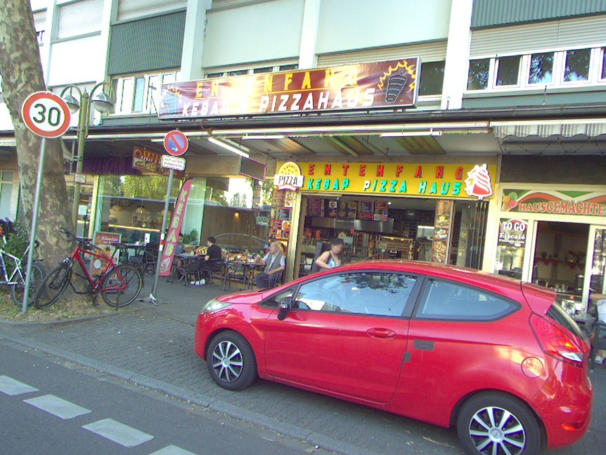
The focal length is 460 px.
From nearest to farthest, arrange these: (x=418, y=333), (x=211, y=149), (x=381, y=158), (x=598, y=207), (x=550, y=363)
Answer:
(x=550, y=363) → (x=418, y=333) → (x=598, y=207) → (x=381, y=158) → (x=211, y=149)

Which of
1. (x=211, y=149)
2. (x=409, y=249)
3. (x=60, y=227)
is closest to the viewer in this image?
(x=60, y=227)

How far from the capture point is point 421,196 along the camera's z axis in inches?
382

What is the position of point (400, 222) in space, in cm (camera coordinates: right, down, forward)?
(331, -16, 1585)

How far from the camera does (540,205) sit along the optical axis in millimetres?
8670

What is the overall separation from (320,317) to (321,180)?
22.4 feet

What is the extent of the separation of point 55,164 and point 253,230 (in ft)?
29.8

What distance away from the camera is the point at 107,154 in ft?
47.2

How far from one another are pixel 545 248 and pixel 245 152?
28.3 feet

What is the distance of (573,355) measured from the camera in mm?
3485

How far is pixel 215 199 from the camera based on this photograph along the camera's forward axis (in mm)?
13436

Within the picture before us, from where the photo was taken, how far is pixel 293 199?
36.8 ft

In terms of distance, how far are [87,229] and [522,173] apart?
14295 mm

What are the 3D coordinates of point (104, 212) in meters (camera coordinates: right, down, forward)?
(-6.37, -0.48, 14.72)

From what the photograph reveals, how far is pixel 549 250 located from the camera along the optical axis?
514 inches

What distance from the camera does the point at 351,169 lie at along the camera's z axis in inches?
412

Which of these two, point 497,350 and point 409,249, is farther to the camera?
point 409,249

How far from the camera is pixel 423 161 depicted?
977cm

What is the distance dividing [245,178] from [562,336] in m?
9.24

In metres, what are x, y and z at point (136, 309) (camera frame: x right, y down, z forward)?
(-2.77, 1.31, 7.57)

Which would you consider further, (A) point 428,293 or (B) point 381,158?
(B) point 381,158

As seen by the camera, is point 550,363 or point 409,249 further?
point 409,249

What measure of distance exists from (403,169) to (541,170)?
2.57m
